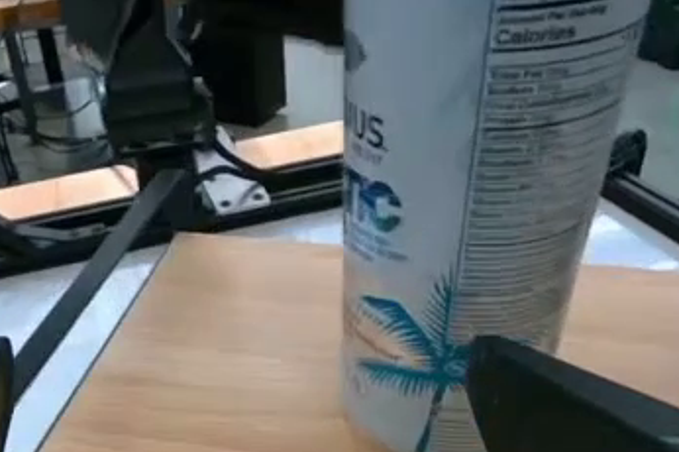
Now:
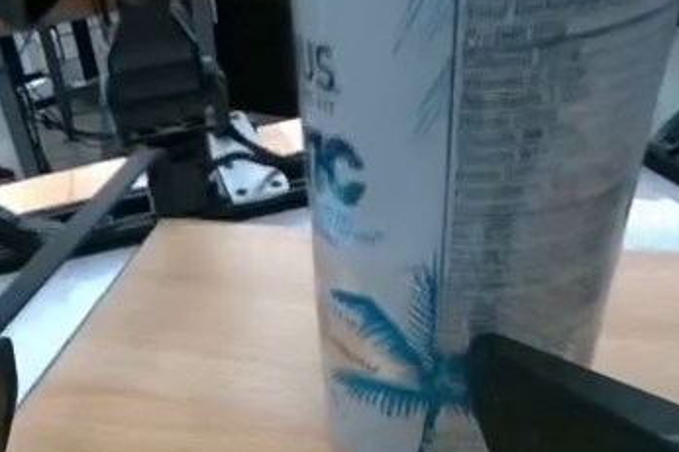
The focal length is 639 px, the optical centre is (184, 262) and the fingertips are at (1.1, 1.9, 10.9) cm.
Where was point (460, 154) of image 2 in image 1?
[474, 200]
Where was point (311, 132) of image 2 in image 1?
[354, 174]
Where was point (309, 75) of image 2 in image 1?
[359, 134]
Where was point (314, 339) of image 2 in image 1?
[336, 335]
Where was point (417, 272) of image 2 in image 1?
[436, 283]
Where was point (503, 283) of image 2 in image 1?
[499, 293]
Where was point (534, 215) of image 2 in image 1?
[524, 243]
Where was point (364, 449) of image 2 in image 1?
[379, 422]
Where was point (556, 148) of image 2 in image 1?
[541, 197]
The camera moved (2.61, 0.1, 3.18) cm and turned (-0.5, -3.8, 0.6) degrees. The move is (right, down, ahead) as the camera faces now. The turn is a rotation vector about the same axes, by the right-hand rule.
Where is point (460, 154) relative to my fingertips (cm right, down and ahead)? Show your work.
Same point in image 1: (474, 200)
Lens distortion: small
With the camera's turn undone = (474, 200) rotated by (0.5, 3.8, -0.6) degrees = (526, 189)
Shift in x = 526 - 460 = 66 px
Pixels from centre = 526 - 184 = 342 px
Depth = (focal length · move right - pixels from centre · move ahead) / shift = (639 · 2.61 - 342 · 3.18) / 66 = (1667.79 - 1087.56) / 66 = 580.23 / 66 = 8.8 cm
Right of the camera = (x - centre x) · depth / focal length = (460 - 184) · 8.8 / 639 = 3.8 cm
Down from the camera = (y - centre y) · depth / focal length = (154 - 262) · 8.8 / 639 = -1.5 cm
From the fingertips = (right, down, depth) - fingertips = (3.8, -1.5, 8.8) - (1.1, 1.9, 10.9) = (2.7, -3.4, -2.1) cm
Between the fingers? no
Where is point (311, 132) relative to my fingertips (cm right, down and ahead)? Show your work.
Same point in image 1: (354, 174)
Lens distortion: small
With the camera's turn undone = (354, 174) rotated by (0.5, 3.8, -0.6) degrees = (400, 164)
Shift in x = 400 - 311 = 89 px
Pixels from centre = 400 - 184 = 216 px
Depth = (focal length · move right - pixels from centre · move ahead) / shift = (639 · 2.61 - 216 · 3.18) / 89 = (1667.79 - 686.88) / 89 = 980.91 / 89 = 11.0 cm
Right of the camera = (x - centre x) · depth / focal length = (311 - 184) · 11.0 / 639 = 2.2 cm
Down from the camera = (y - centre y) · depth / focal length = (132 - 262) · 11.0 / 639 = -2.2 cm
From the fingertips = (right, down, depth) - fingertips = (2.2, -2.2, 11.0) - (1.1, 1.9, 10.9) = (1.1, -4.1, 0.1) cm
Between the fingers? no
